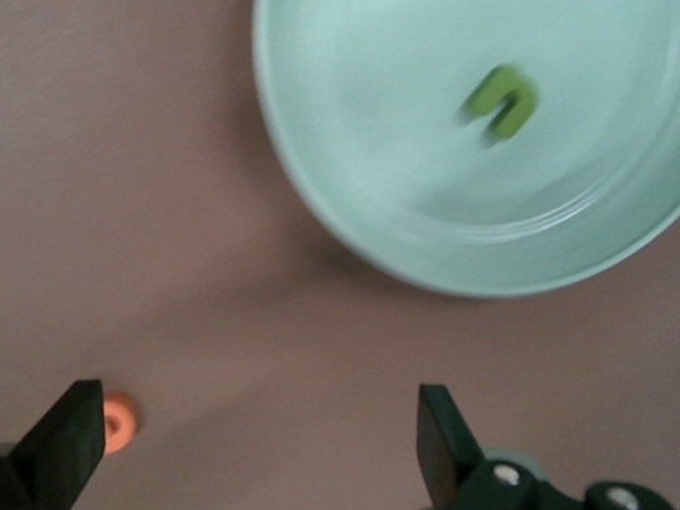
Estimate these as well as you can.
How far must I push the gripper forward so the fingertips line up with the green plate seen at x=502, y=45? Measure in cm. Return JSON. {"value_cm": 6.7}
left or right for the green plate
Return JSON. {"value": "right"}
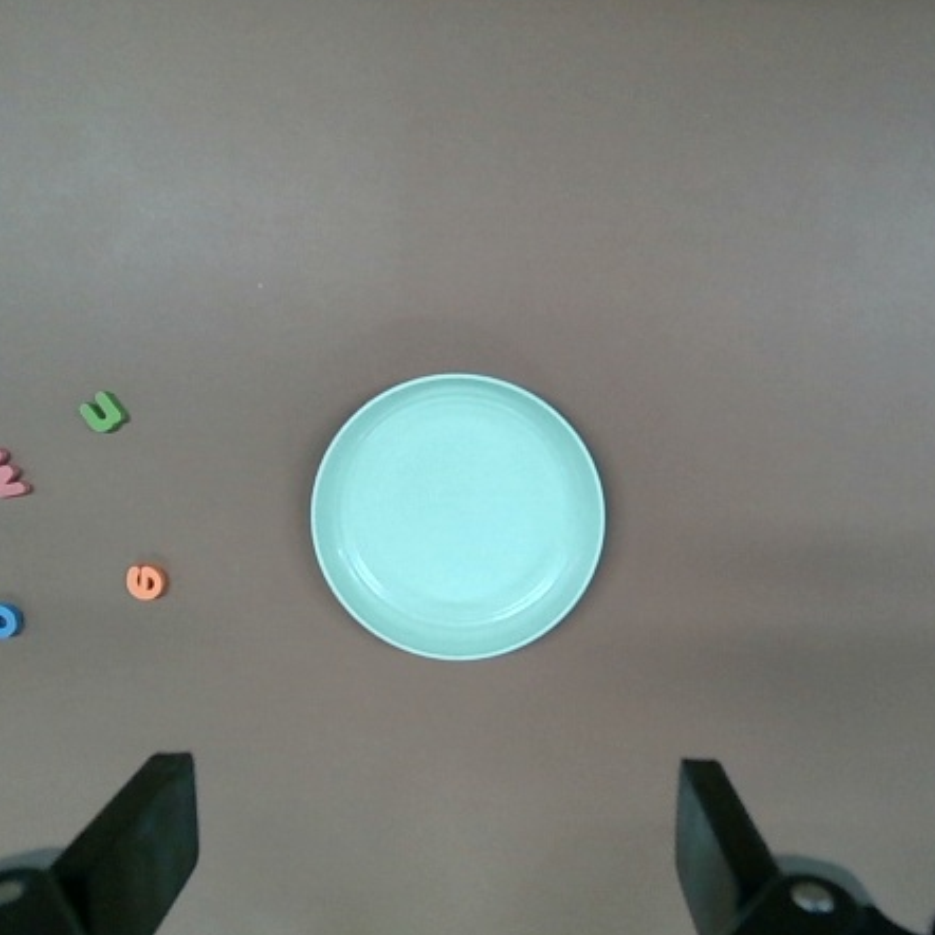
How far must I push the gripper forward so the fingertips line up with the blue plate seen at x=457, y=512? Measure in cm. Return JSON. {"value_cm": 41.2}
